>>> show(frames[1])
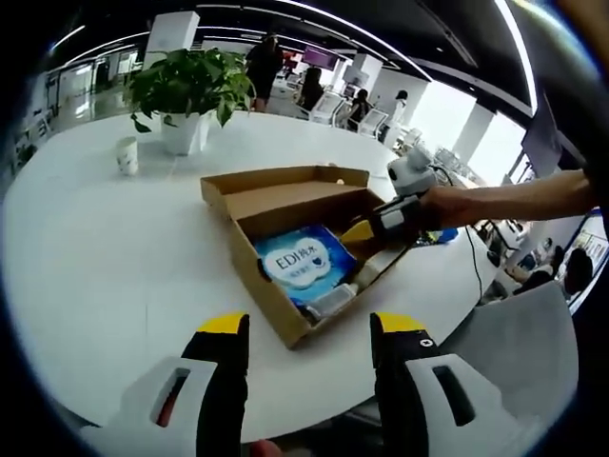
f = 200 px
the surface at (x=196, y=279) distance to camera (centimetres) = 24
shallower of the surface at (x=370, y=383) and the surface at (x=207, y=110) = surface at (x=370, y=383)
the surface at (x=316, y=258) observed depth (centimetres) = 31
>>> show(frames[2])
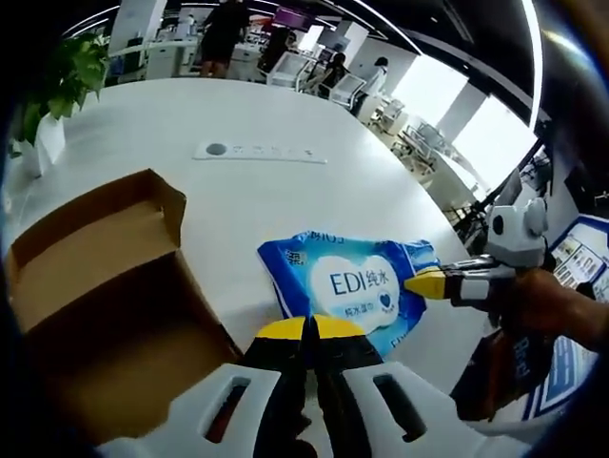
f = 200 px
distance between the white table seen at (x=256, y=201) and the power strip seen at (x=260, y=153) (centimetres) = 14
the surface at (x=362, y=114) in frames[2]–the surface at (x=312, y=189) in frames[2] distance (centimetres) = 382
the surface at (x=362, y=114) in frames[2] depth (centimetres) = 339
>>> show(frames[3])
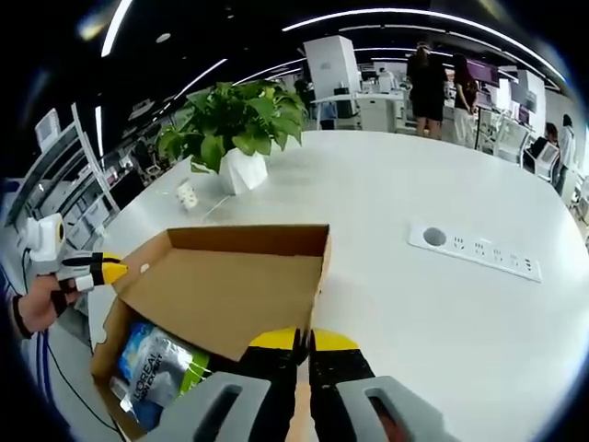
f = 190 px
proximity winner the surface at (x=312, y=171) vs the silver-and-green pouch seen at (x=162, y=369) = silver-and-green pouch seen at (x=162, y=369)
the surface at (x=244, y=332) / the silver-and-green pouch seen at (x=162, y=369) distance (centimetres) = 11
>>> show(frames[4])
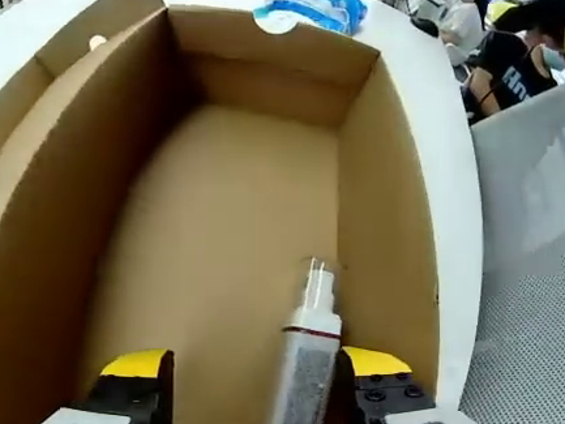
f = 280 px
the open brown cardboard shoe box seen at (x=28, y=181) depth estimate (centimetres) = 7
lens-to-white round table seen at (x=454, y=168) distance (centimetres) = 27
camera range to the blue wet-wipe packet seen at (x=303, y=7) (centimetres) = 31
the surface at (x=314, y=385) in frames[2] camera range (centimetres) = 17
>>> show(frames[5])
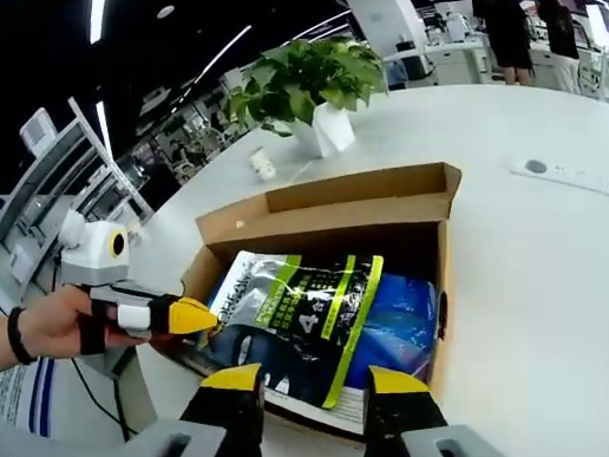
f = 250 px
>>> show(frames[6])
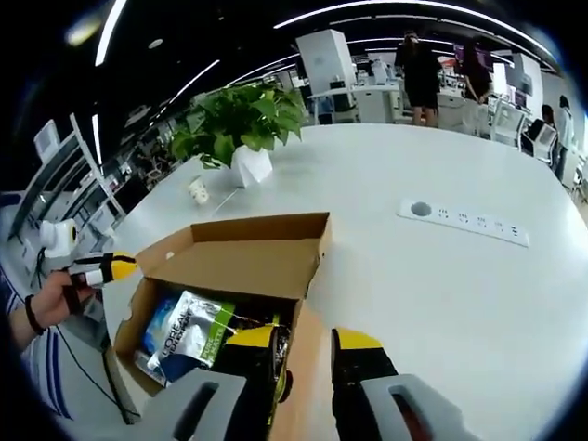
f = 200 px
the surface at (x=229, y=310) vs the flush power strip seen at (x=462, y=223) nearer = surface at (x=229, y=310)
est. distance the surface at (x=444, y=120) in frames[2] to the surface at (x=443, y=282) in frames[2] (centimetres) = 503
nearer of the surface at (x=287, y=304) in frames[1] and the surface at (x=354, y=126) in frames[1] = surface at (x=287, y=304) in frames[1]
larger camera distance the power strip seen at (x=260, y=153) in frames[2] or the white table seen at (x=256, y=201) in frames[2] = power strip
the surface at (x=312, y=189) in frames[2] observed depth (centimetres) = 38
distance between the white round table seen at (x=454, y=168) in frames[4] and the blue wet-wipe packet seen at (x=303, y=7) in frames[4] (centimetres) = 29
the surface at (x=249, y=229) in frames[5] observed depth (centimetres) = 33
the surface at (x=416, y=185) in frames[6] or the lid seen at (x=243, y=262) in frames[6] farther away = surface at (x=416, y=185) in frames[6]
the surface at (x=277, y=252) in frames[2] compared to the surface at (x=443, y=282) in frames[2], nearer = surface at (x=277, y=252) in frames[2]
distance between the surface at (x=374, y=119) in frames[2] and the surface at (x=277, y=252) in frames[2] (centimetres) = 456
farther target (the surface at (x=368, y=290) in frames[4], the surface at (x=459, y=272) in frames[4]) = surface at (x=459, y=272) in frames[4]
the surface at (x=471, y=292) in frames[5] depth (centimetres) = 19
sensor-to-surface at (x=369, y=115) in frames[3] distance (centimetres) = 236
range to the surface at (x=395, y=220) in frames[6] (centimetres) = 31
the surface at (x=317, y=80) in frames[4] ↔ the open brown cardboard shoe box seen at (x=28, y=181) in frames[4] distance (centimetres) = 19
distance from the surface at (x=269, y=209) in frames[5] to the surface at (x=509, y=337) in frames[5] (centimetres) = 40
